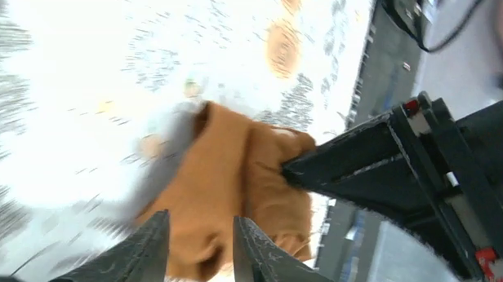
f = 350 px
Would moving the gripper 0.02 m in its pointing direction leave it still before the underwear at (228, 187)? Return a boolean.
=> True
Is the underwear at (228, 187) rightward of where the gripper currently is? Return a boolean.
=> True
